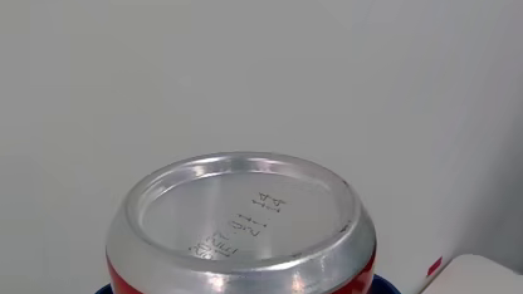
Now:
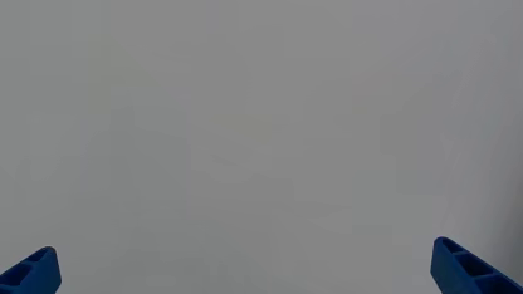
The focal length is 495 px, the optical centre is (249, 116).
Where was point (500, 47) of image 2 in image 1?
[497, 29]
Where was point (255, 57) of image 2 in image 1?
[296, 56]
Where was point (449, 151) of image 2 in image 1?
[445, 118]
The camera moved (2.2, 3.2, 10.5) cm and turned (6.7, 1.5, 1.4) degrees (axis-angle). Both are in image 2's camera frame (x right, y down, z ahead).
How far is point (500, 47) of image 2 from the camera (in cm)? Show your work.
Match in image 1: (497, 29)
Lens distortion: small
With the camera's turn undone = (497, 29) rotated by (-6.7, -1.5, -1.4) degrees = (476, 83)
Parallax in y = 83 - 47 = 36 px
Pixels from centre = 83 - 116 = -33 px
Depth = (focal length * move down - pixels from centre * move ahead) / parallax = (495 * 3.2 - (-33) * 10.5) / 36 = (1584 - (-346.5)) / 36 = 1930.5 / 36 = 53.6 cm
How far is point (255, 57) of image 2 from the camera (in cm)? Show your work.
Match in image 1: (296, 56)
Lens distortion: small
With the camera's turn undone = (296, 56) rotated by (-6.7, -1.5, -1.4) degrees = (282, 113)
Parallax in y = 113 - 57 = 56 px
Pixels from centre = 113 - 116 = -3 px
Depth = (focal length * move down - pixels from centre * move ahead) / parallax = (495 * 3.2 - (-3) * 10.5) / 56 = (1584 - (-31.5)) / 56 = 1615.5 / 56 = 28.8 cm
